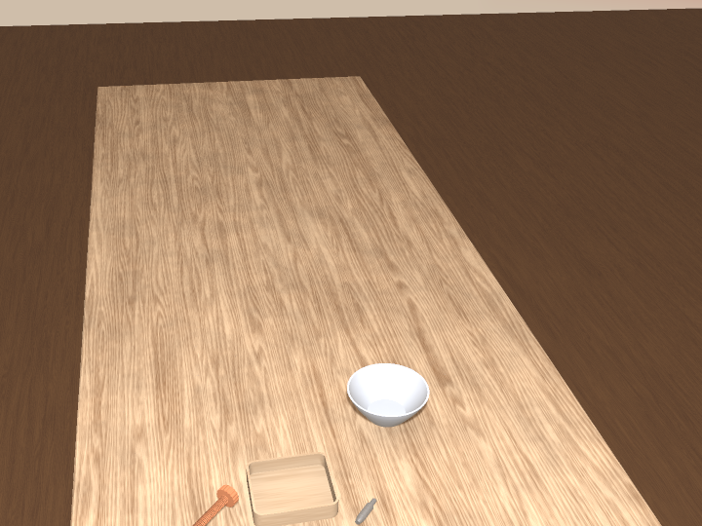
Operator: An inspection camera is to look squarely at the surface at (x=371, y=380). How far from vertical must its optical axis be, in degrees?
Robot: 57°
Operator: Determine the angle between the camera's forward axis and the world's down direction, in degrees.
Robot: 58°
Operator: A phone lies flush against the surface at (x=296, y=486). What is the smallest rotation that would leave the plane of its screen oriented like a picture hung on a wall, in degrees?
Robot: 90°
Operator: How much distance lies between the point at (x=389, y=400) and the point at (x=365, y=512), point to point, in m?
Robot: 0.19 m
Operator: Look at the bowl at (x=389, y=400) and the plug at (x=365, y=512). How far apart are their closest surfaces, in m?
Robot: 0.10 m
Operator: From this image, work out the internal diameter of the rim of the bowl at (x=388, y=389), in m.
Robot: 0.10 m
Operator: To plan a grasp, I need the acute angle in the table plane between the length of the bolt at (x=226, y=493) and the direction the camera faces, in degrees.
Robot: 30°
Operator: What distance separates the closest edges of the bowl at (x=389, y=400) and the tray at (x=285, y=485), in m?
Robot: 0.07 m
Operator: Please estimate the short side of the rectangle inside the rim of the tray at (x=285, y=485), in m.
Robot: 0.08 m
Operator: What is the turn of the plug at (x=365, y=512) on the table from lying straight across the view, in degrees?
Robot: 59°
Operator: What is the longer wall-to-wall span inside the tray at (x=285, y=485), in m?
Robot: 0.09 m
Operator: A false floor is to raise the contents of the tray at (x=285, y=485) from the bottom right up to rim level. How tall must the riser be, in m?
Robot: 0.02 m
